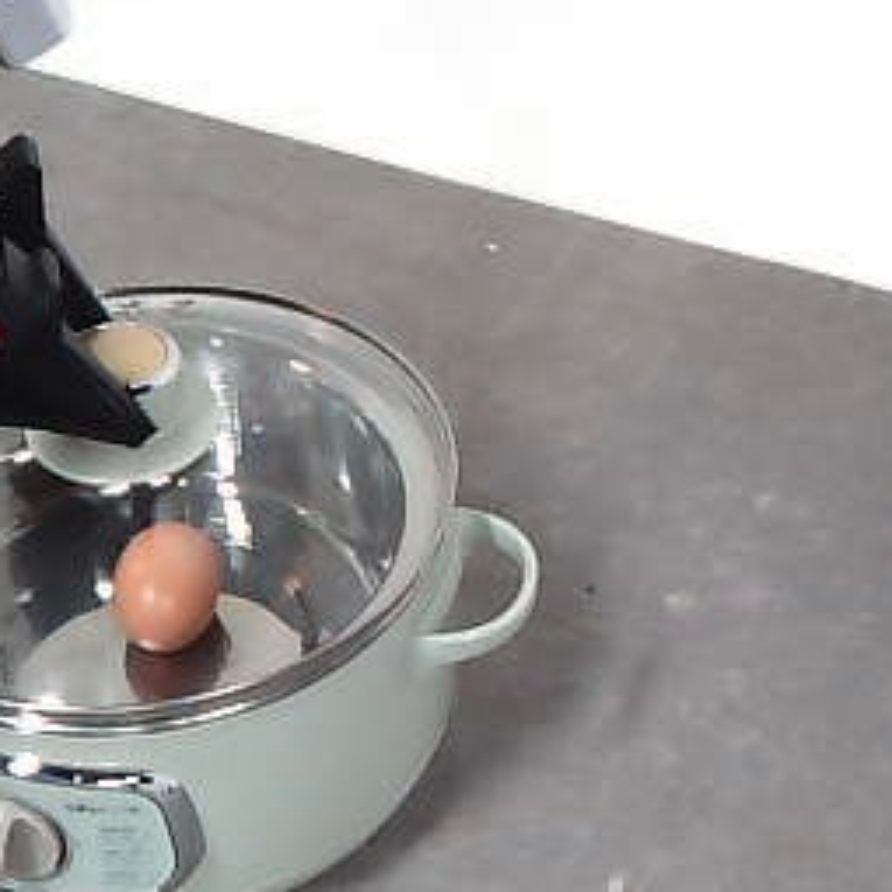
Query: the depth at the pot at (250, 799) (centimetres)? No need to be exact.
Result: ~54 cm
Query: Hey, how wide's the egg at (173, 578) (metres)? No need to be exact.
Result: ~0.04 m
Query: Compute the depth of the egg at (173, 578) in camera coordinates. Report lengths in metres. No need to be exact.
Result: ~0.62 m
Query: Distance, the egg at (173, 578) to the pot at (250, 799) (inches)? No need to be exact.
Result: ~5 in
